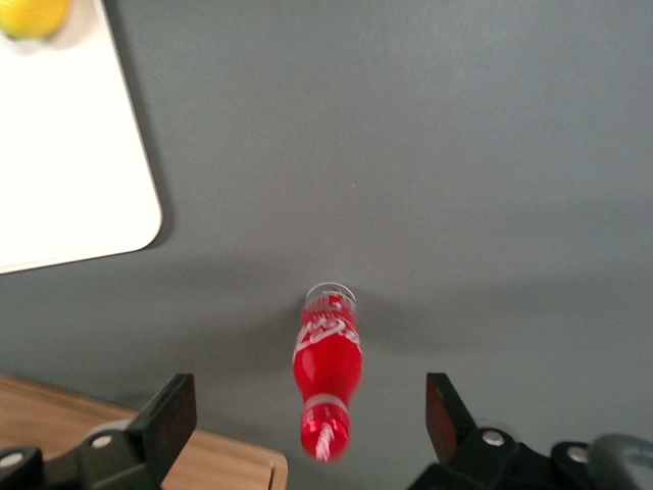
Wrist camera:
Input: How far from the camera would you say point (101, 215) is?
a) 0.351 metres b) 0.085 metres c) 0.173 metres d) 0.711 metres
Output: a) 0.351 metres
Input: please estimate depth for point (161, 428)
a) 0.241 metres b) 0.115 metres
Output: b) 0.115 metres
Input: Depth of point (561, 451) from the viewer?
a) 0.046 metres b) 0.013 metres c) 0.089 metres d) 0.024 metres
Output: c) 0.089 metres
Input: distance point (34, 317) and point (561, 451)
a) 0.192 metres b) 0.292 metres c) 0.446 metres
Output: c) 0.446 metres
Input: Depth of point (36, 301) from the viewer?
a) 0.372 metres b) 0.188 metres c) 0.736 metres d) 1.455 metres
Output: a) 0.372 metres
Input: Give me the depth of point (34, 317).
a) 0.198 metres b) 0.377 metres
Output: b) 0.377 metres
Input: Tell me how far into the scene point (439, 321) sits, measured from the camera.
a) 1.136 metres b) 0.384 metres c) 0.661 metres d) 1.954 metres
Output: b) 0.384 metres
